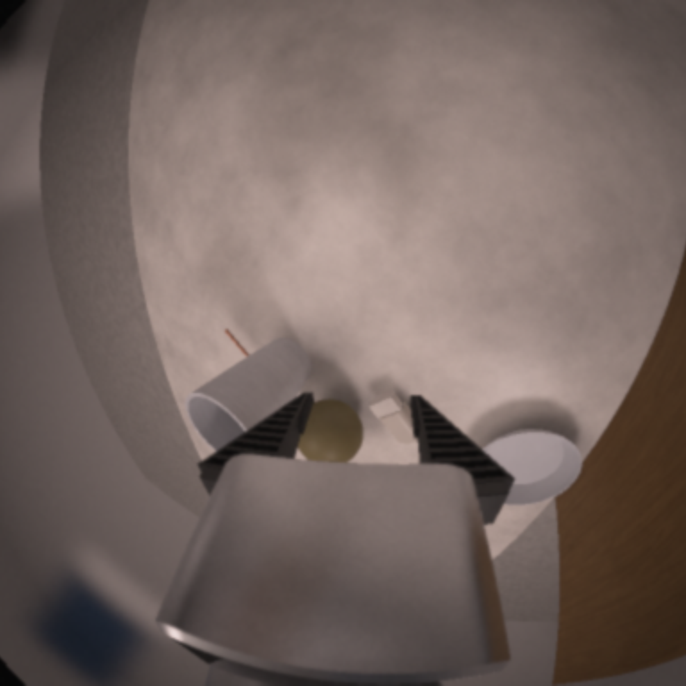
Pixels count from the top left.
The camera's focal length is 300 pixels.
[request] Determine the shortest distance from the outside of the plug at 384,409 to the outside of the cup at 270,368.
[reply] ~5.9 centimetres.
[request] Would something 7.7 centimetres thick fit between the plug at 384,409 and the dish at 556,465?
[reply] Nope.
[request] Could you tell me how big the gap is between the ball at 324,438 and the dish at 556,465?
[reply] ~9.5 centimetres.
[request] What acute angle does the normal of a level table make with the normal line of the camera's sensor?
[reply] ~37°.
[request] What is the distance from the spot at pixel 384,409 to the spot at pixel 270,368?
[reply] ~9.7 centimetres.
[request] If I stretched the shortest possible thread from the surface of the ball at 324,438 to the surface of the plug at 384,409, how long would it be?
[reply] ~1.4 centimetres.
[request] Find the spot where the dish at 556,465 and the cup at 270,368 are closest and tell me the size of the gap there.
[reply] ~15.7 centimetres.
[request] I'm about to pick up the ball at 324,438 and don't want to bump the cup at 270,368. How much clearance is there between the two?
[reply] ~1.1 centimetres.
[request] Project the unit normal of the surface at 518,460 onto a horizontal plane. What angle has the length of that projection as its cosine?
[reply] ~90°.
